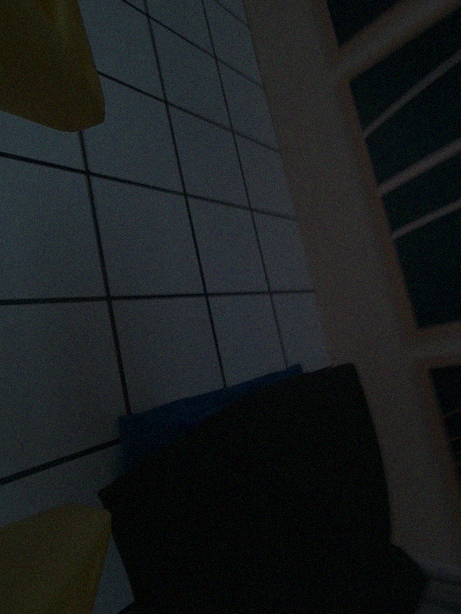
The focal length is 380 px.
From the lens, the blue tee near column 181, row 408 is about twenty-eight centimetres away.
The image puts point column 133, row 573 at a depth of twenty-two centimetres.
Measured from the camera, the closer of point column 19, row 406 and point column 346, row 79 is point column 19, row 406.
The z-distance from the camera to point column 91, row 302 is twenty-seven centimetres.
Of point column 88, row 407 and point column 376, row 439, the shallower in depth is point column 88, row 407.
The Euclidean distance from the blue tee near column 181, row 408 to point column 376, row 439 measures twenty-one centimetres.
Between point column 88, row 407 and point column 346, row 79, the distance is forty-six centimetres.
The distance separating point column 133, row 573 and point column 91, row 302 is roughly seventeen centimetres.
